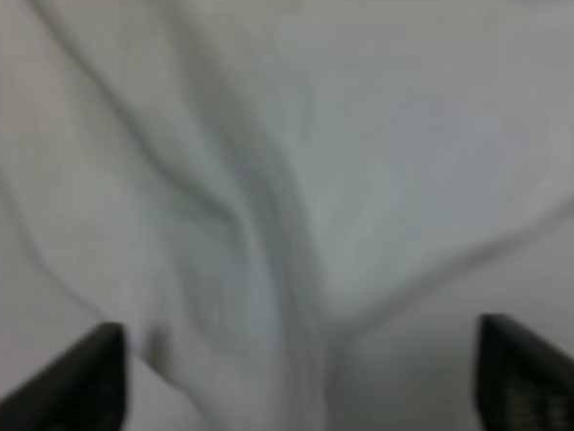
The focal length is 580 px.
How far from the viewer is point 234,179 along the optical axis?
0.23 metres

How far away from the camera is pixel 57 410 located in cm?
10.4

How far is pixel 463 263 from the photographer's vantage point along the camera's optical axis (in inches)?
9.86

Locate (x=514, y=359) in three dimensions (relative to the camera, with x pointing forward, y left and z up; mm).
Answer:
(124, -47, -30)

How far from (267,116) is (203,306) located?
0.09 metres

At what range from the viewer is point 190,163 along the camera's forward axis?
230mm

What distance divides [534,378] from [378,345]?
145 mm

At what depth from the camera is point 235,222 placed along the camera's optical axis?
0.782 feet

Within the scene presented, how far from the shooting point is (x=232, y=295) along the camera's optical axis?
0.808ft

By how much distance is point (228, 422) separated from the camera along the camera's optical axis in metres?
0.27

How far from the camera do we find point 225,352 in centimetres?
25.3

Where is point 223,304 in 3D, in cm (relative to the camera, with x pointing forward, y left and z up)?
(24.7, 2.7, -3.8)

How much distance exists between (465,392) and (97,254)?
0.18 meters

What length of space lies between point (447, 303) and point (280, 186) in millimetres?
90

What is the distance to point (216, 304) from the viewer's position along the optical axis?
0.25 meters

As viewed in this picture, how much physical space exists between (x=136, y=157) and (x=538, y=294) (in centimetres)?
17.9

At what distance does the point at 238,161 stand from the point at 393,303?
0.299 ft

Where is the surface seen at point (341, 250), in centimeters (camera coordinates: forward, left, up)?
(24.5, -2.3, -1.5)
